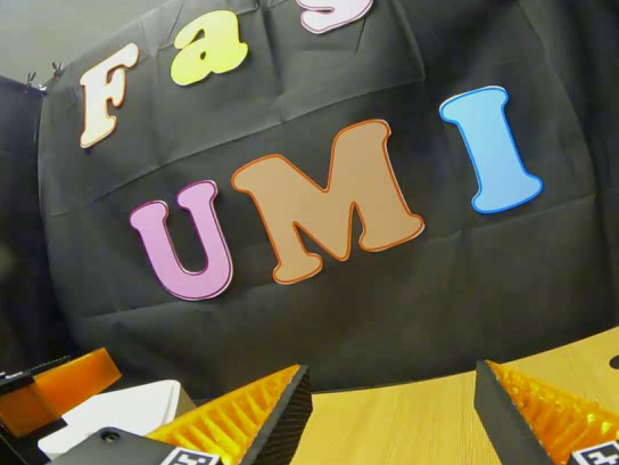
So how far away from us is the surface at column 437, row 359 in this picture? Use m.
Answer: 0.795 metres
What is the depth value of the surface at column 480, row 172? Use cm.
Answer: 75.5 centimetres
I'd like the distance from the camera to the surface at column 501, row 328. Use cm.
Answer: 75.7 centimetres
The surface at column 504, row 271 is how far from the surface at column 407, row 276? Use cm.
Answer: 22.2 centimetres
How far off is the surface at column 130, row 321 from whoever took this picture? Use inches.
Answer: 34.1 inches
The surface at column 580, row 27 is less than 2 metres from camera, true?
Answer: yes
